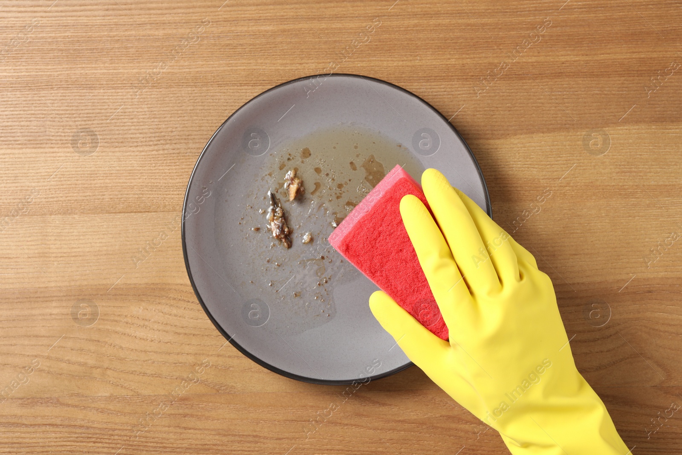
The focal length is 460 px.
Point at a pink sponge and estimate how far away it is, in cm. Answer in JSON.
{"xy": [389, 249], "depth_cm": 28.3}
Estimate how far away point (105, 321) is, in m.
0.317
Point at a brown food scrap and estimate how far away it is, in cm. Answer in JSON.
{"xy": [278, 221], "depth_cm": 30.8}
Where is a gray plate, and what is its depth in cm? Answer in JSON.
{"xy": [332, 181], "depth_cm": 31.1}
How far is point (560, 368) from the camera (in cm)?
27.4
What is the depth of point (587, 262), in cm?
31.4
